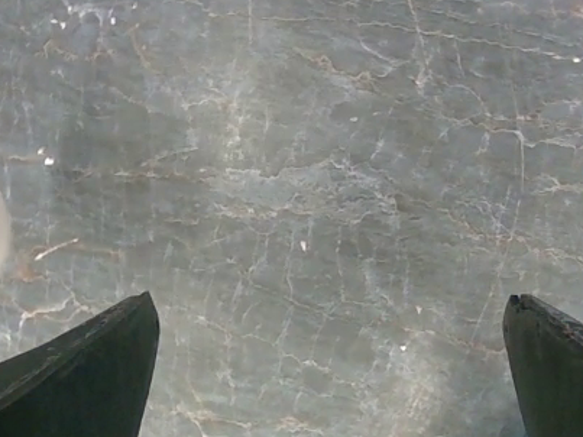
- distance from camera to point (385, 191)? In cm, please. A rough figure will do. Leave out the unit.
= 34
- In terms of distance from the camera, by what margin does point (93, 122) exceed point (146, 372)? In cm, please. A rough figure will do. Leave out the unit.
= 23
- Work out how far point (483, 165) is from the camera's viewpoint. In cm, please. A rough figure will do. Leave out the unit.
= 32
